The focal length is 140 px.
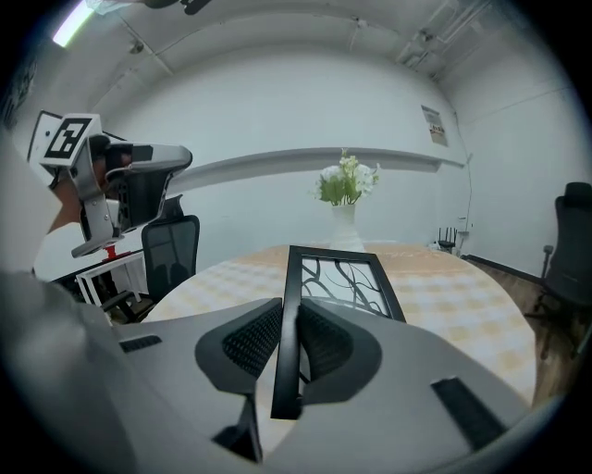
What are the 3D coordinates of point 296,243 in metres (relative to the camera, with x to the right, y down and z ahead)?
(0.011, 0.094, 1.315)

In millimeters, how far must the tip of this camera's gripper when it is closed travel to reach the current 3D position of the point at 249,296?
274

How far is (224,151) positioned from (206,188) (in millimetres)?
412

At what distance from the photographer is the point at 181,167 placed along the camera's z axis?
0.136 metres

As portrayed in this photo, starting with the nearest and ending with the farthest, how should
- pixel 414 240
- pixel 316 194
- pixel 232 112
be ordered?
pixel 316 194 < pixel 232 112 < pixel 414 240

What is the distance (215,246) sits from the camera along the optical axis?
1.291 m

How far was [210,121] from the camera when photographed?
38.49 inches

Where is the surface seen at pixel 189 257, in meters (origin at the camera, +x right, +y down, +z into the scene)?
(-0.613, 0.143, 0.686)

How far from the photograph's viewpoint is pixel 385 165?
4.046 feet

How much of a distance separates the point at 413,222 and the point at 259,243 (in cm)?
174.9

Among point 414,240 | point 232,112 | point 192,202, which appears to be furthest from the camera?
point 414,240

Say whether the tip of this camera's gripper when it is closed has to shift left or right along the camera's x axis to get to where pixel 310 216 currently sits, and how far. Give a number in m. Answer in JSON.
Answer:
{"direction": "right", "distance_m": 0.147}

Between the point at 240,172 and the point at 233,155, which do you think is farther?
the point at 240,172

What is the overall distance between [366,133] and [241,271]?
148.8 centimetres

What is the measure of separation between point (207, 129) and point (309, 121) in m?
0.939

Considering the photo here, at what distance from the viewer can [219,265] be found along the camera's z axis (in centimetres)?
59.9

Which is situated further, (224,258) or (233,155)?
(224,258)

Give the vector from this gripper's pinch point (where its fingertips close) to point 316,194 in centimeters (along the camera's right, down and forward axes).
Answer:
(6.3, -15.4, 25.0)

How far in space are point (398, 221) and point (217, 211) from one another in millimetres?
1893

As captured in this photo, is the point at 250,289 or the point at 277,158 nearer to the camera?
the point at 250,289

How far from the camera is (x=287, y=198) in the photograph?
125.7 cm

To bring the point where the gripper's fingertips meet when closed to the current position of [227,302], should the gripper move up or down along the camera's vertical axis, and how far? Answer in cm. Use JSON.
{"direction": "down", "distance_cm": 12.1}

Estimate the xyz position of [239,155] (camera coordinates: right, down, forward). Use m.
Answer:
(-0.478, -0.664, 1.049)

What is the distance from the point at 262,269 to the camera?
0.505m

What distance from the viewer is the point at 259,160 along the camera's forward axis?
1.195m

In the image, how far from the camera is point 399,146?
107.8 centimetres

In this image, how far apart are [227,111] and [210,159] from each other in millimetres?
498
